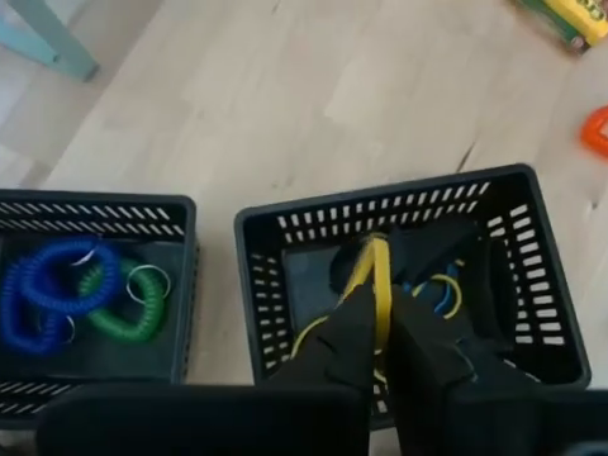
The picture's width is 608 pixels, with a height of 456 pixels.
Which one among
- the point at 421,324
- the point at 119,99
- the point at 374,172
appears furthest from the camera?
the point at 119,99

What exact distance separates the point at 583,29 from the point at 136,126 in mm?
312

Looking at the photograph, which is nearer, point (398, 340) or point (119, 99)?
point (398, 340)

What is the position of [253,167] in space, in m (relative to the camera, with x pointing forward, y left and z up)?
(0.271, 0.032, 0.039)

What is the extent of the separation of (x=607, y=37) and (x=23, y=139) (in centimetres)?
40.7

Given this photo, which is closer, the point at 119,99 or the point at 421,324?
the point at 421,324

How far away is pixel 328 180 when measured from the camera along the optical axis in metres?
0.265

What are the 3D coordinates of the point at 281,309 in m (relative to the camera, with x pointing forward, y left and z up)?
(0.237, 0.012, -0.047)

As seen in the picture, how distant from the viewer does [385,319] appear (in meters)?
0.088

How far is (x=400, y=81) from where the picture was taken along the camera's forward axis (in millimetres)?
276

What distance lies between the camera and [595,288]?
9.35 inches

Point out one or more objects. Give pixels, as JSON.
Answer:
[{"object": "yellow rubber band", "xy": [374, 260]}, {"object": "trays", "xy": [411, 291]}]

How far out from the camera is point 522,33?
0.277 meters

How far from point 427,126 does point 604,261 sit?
0.141 m

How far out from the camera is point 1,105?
0.293 metres

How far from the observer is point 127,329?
243 millimetres

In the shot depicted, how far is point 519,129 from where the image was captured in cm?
26.2

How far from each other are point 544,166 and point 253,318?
207mm
